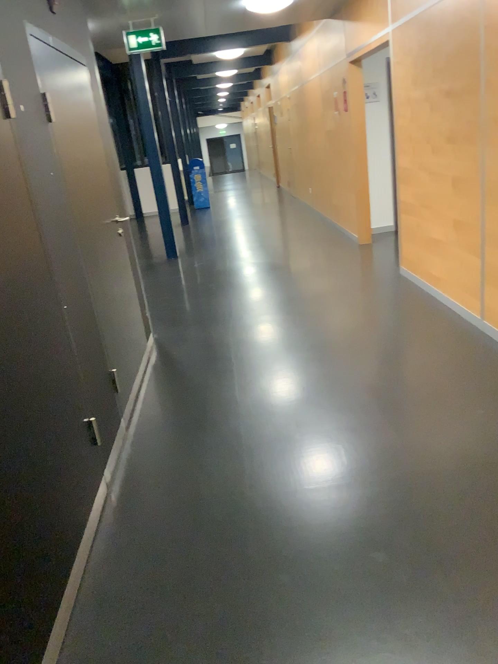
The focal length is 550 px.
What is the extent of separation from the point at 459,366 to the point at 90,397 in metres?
2.01

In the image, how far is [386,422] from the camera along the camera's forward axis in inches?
106

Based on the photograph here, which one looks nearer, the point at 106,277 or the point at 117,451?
the point at 117,451

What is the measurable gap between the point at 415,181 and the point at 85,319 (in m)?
2.94

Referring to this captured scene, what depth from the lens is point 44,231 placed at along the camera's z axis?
2.22m

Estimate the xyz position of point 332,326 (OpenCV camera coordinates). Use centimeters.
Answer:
(61, 2, 402)

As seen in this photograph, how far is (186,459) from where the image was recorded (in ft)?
8.64

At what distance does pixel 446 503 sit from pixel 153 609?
112cm

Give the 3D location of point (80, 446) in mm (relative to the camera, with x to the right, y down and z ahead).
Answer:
(-690, 500, 2273)

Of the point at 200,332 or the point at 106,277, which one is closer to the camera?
the point at 106,277

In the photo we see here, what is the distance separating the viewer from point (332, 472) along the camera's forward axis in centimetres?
237

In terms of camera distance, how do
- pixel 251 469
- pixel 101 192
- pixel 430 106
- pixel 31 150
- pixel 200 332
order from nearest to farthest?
pixel 31 150
pixel 251 469
pixel 101 192
pixel 430 106
pixel 200 332

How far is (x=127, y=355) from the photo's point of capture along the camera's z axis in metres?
3.73

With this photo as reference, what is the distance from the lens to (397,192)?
4.81 metres

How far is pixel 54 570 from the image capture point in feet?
5.81

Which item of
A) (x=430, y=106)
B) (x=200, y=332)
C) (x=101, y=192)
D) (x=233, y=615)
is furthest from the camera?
(x=200, y=332)

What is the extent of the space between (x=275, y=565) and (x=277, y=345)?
2.06m

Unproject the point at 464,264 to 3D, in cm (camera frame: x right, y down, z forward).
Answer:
(140, -39, 358)

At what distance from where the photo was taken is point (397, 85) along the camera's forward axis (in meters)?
4.42

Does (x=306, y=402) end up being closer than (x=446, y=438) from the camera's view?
No

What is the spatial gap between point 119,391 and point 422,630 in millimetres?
2220

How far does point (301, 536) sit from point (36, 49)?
2.34 meters

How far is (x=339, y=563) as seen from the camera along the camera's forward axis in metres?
1.87
